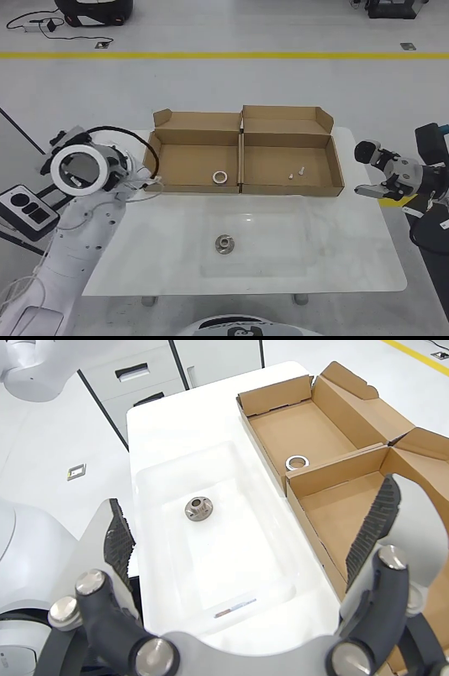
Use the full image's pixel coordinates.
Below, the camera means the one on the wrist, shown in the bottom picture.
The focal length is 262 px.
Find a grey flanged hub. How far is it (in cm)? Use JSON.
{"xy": [198, 508], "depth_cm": 50.7}
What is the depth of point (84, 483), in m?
1.605
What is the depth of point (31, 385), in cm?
49.8
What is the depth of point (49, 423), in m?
2.140
